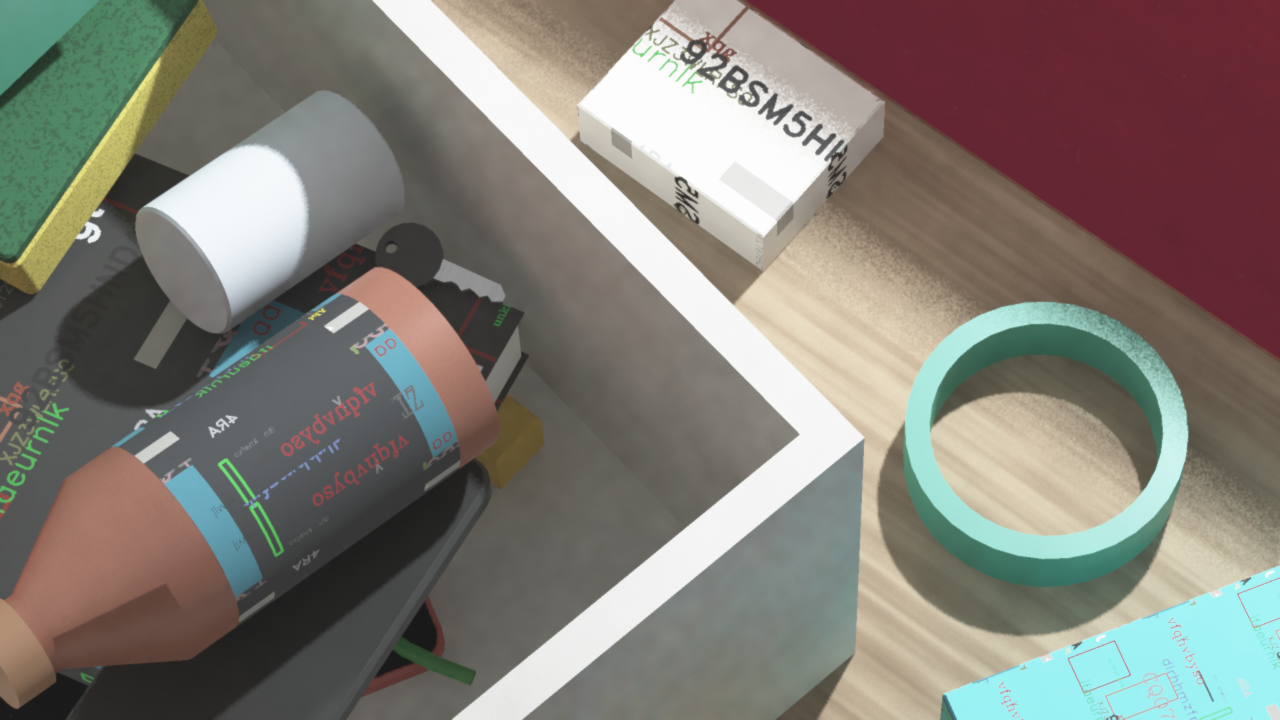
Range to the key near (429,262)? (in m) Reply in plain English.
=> 1.36 m from the camera.
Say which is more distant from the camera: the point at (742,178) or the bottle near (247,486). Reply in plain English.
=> That's the point at (742,178).
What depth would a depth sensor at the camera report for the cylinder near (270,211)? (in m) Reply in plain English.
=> It's 1.33 m away.
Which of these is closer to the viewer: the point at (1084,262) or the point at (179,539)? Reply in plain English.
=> Should be the point at (179,539).
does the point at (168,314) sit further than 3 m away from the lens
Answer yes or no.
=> No.
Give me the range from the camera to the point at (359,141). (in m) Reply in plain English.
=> Around 1.34 m.
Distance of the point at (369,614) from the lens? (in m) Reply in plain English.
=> About 1.29 m from the camera.
